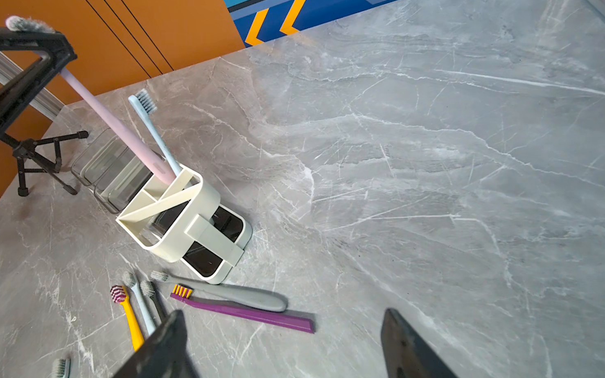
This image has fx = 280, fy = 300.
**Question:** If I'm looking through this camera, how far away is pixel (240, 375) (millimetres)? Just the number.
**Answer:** 280

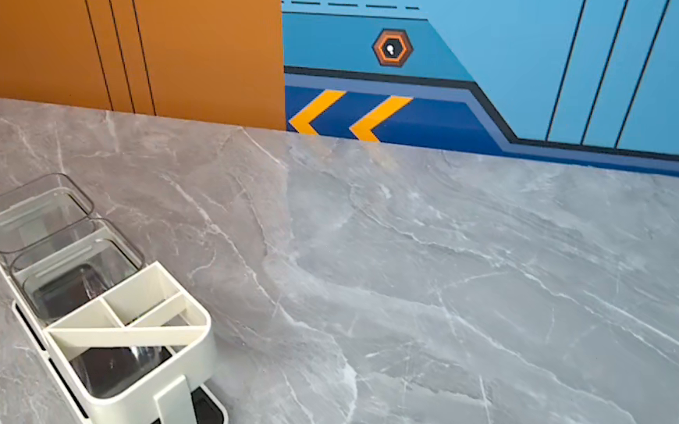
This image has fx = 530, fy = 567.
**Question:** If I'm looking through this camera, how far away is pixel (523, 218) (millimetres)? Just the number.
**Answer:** 573

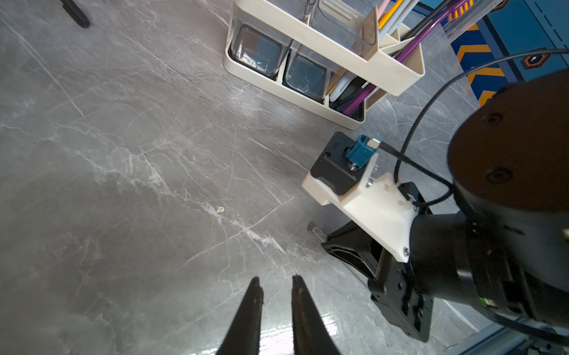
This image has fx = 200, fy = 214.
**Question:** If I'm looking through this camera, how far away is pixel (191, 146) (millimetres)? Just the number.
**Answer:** 222

